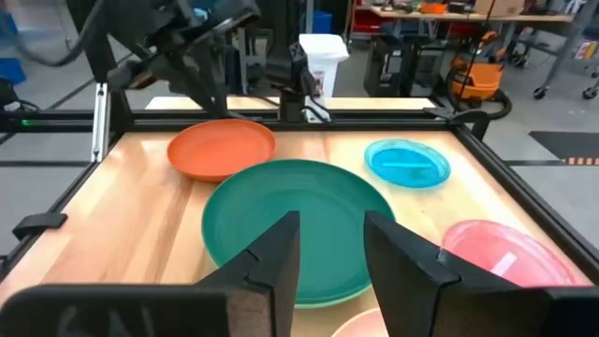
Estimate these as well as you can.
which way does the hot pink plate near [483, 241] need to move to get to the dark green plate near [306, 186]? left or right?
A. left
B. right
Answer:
A. left
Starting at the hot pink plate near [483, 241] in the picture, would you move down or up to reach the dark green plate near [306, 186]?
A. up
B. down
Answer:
A. up
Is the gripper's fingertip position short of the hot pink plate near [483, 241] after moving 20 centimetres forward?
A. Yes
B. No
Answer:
A. Yes
